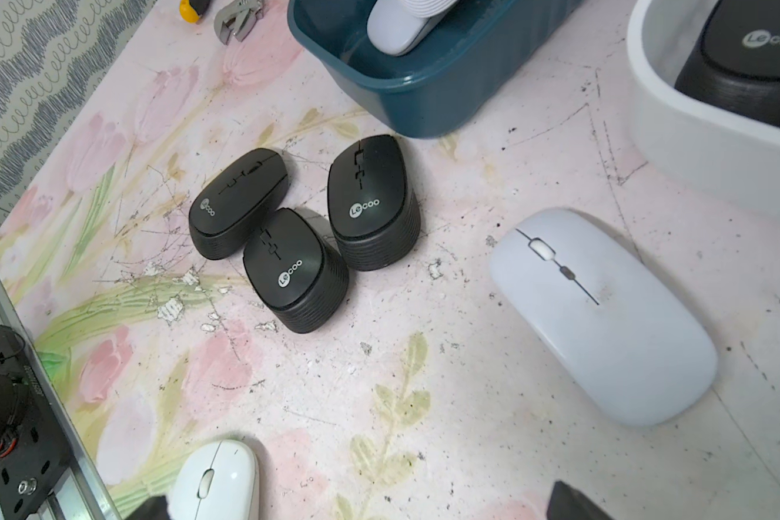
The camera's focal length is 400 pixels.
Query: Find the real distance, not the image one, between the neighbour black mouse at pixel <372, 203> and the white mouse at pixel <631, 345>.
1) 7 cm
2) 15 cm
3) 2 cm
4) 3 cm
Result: 2)
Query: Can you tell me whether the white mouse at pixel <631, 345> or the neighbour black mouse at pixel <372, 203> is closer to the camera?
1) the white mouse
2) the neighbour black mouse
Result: 1)
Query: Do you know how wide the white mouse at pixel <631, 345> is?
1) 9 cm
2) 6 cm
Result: 2)
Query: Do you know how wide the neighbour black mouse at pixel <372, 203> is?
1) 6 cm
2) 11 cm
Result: 1)
